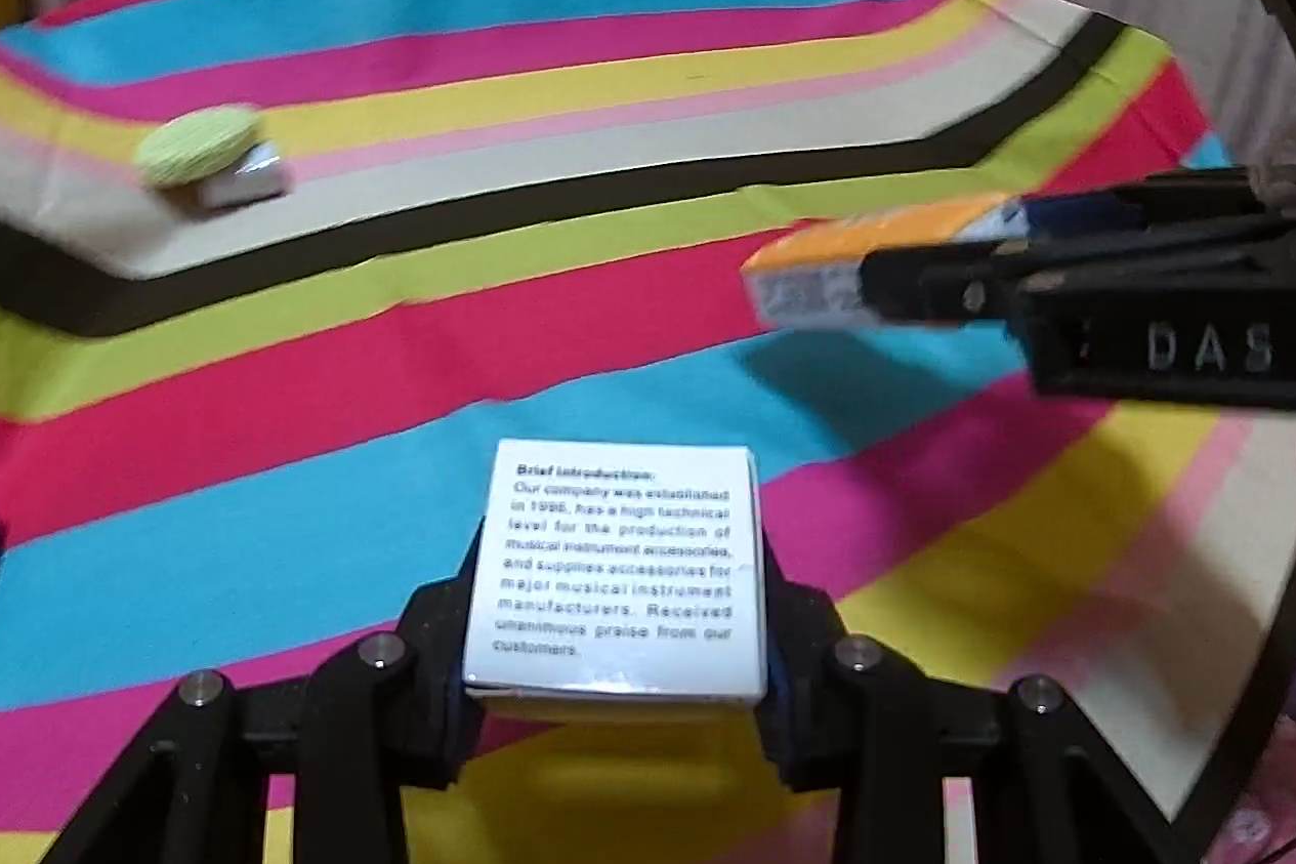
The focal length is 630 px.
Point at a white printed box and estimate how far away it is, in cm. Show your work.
Position in the image: (614, 565)
Opposite edges: (476, 569), (764, 578)
Size in the image = sqrt((764 - 476)^2 + (578 - 569)^2) = 288 px
Physical size: about 4.0 cm
Depth = focal length * physical size / size in the image = 630 * 4.0 / 288 = 8.8 cm
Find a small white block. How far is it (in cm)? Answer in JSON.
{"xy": [244, 184], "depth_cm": 29.6}
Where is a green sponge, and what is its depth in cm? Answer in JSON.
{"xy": [195, 142], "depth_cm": 27.1}
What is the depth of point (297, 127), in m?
0.345
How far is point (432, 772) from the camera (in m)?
0.062
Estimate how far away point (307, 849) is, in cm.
4.2
